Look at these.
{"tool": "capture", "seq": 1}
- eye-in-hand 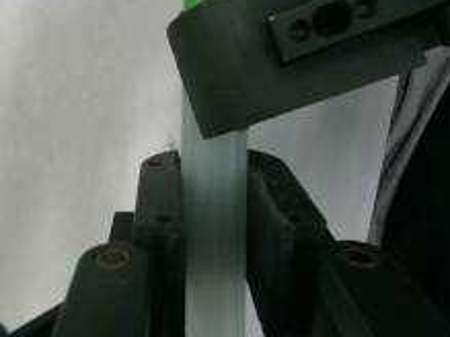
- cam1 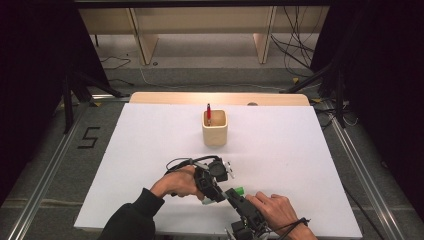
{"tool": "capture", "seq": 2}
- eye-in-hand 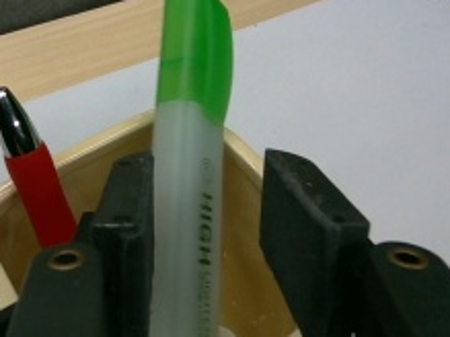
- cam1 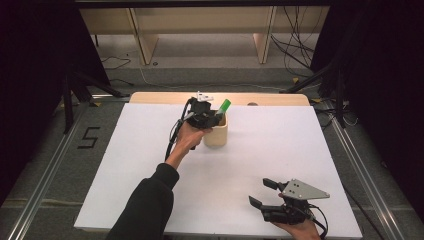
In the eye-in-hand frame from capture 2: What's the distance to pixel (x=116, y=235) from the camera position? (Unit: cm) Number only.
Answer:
7
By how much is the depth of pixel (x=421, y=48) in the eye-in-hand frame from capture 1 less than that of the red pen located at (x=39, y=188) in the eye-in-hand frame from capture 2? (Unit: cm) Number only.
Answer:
3
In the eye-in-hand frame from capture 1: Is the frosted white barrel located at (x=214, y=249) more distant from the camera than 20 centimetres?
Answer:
No.
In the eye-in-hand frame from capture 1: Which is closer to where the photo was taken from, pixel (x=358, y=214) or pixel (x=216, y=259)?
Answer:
pixel (x=216, y=259)
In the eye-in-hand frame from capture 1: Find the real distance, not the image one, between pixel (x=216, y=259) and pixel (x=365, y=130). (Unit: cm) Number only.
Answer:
11
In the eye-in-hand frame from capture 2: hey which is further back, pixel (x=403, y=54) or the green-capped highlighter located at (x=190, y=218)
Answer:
pixel (x=403, y=54)
